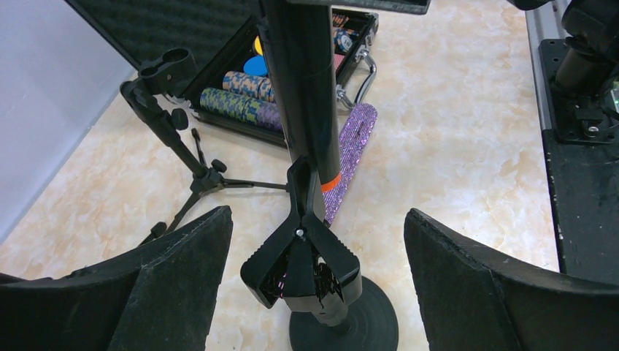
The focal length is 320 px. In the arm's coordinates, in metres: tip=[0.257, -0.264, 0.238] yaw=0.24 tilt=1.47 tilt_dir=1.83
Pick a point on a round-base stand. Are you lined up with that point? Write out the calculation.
Round-base stand: pixel (370, 334)
Where the gripper would land, going straight down: (314, 216)
Error right in the image ≈ 0.013 m
Error up in the image ≈ -0.024 m
Image right, in the arm's axes = (cos(yaw), sin(yaw)) = (cos(0.24), sin(0.24)) = (0.971, 0.238)
Image up, in the arm's axes = (-sin(yaw), cos(yaw)) = (-0.238, 0.971)
Move = error right × image right + error up × image up = 0.013 × (0.971, 0.238) + (-0.024) × (-0.238, 0.971) = (0.018, -0.020) m
Target = tip + move = (0.257, -0.264) + (0.018, -0.020) = (0.275, -0.284) m
Length of the move = √(0.018² + (-0.020)²) = 0.027 m
Lined up (within 0.02 m)? 0.027 ≥ 0.02, so no
